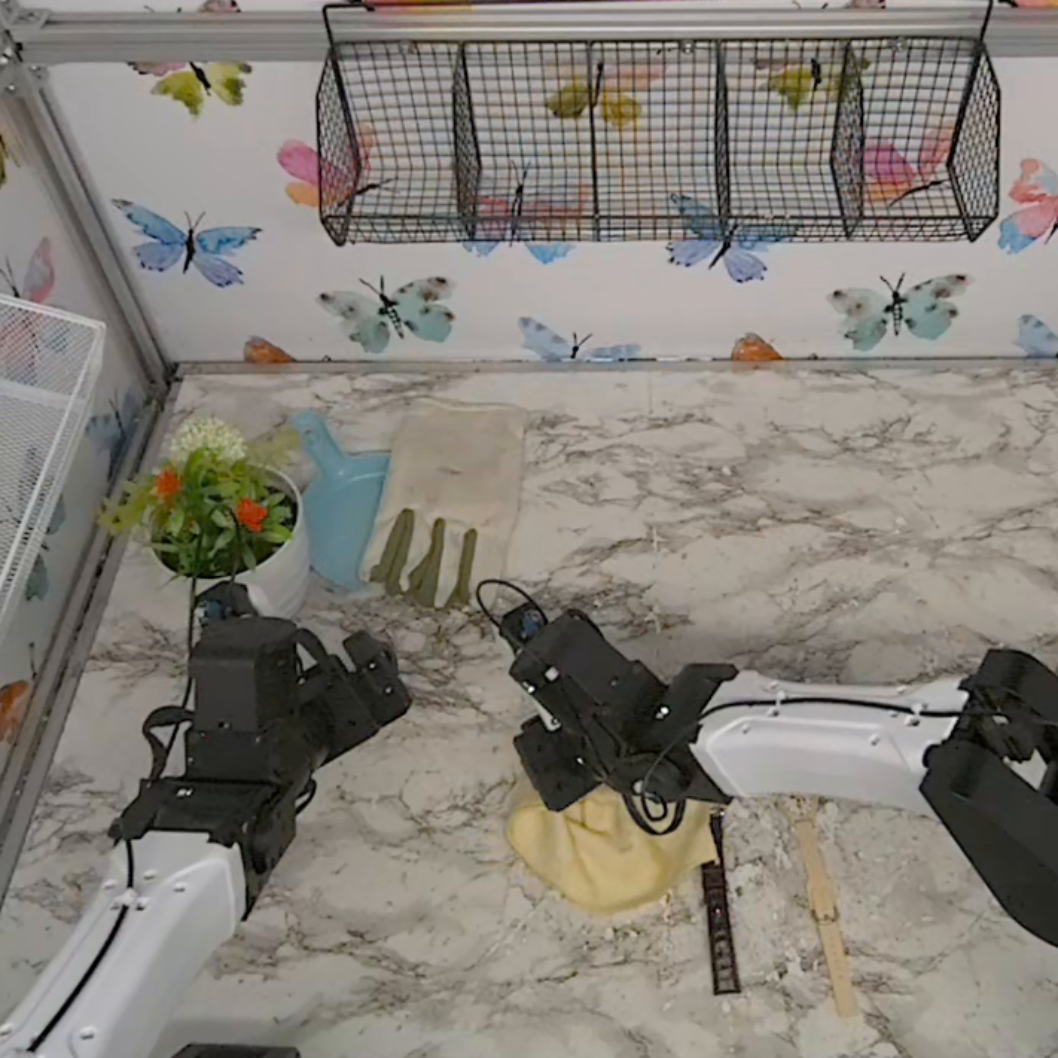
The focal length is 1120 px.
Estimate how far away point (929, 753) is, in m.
0.546
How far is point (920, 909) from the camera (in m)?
0.866
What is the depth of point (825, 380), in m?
1.231
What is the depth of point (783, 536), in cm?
109.5
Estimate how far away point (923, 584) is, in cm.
106.2
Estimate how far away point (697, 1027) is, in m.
0.813
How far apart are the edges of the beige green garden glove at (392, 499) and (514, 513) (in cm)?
11.9
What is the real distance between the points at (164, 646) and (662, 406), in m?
0.543
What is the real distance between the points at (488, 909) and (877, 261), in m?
0.735
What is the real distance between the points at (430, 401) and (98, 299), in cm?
34.8
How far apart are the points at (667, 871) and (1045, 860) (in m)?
0.424
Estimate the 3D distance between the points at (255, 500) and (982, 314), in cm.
78.2
